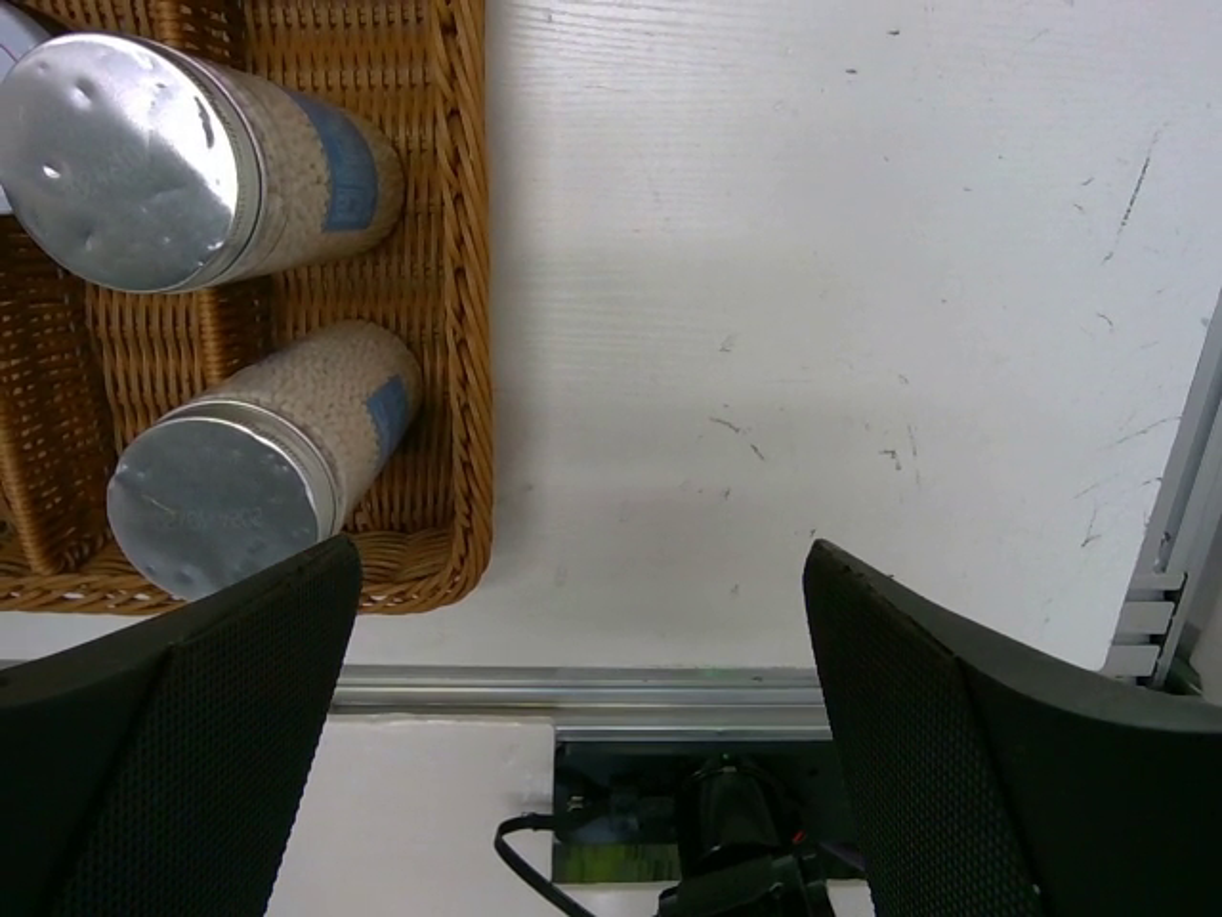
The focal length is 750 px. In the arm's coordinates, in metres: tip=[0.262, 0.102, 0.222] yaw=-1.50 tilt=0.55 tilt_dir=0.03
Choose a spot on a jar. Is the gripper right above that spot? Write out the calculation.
Jar: pixel (249, 476)
Spot straight below the gripper: (589, 353)
Offset right in the image ≈ -0.088 m
Offset up in the image ≈ -0.003 m
Image right, in the arm's axes = (cos(yaw), sin(yaw)) = (cos(-1.50), sin(-1.50)) = (0.071, -0.997)
Image up, in the arm's axes = (-sin(yaw), cos(yaw)) = (0.997, 0.071)
Move = offset right * image right + offset up * image up = -0.088 * (0.071, -0.997) + (-0.003) * (0.997, 0.071) = (-0.009, 0.088) m
Goal = tip + move = (0.262, 0.102) + (-0.009, 0.088) = (0.253, 0.190) m
Length of the move = sqrt((-0.009)^2 + 0.088^2) = 0.088 m
Lined up (within 0.02 m)? 0.088 >= 0.02, so no
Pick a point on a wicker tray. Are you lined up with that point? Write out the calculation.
Wicker tray: pixel (96, 362)
Spot straight below the gripper: (589, 353)
Offset right in the image ≈ -0.222 m
Offset up in the image ≈ 0.000 m
Image right, in the arm's axes = (cos(yaw), sin(yaw)) = (cos(-1.50), sin(-1.50)) = (0.071, -0.997)
Image up, in the arm's axes = (-sin(yaw), cos(yaw)) = (0.997, 0.071)
Move = offset right * image right + offset up * image up = -0.222 * (0.071, -0.997) + 0.000 * (0.997, 0.071) = (-0.016, 0.221) m
Goal = tip + move = (0.262, 0.102) + (-0.016, 0.221) = (0.246, 0.323) m
Length of the move = sqrt((-0.016)^2 + 0.221^2) = 0.222 m
Lined up (within 0.02 m)? 0.222 >= 0.02, so no
